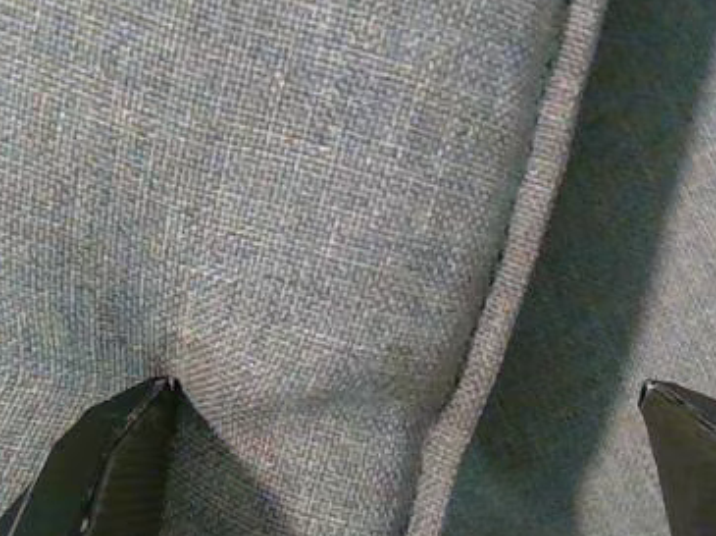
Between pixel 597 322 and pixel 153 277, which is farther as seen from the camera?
pixel 597 322

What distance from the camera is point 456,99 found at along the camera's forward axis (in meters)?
0.091

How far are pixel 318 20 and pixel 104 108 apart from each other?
0.027 meters

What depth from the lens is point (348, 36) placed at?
0.088 m

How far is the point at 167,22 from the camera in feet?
0.292

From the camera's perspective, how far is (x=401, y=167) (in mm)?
92

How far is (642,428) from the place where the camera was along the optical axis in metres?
0.134

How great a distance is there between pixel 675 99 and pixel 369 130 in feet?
0.220

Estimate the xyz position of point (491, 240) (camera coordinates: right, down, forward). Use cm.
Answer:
(1.6, -0.3, 9.9)

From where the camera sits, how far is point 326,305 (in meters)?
0.095

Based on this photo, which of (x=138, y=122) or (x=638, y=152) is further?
(x=638, y=152)

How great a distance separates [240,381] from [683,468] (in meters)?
0.057

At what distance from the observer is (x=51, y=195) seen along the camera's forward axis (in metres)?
0.095

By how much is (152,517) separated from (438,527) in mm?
41

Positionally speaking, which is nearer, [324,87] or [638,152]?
[324,87]

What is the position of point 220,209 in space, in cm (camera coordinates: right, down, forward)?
(-1.6, -0.7, 9.4)

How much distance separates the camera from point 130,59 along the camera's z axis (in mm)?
90

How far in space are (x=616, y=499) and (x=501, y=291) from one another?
57 millimetres

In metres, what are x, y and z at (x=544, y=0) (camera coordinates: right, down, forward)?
(0.021, -0.030, 0.093)

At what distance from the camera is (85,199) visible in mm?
95

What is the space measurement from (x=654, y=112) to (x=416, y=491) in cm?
7.3
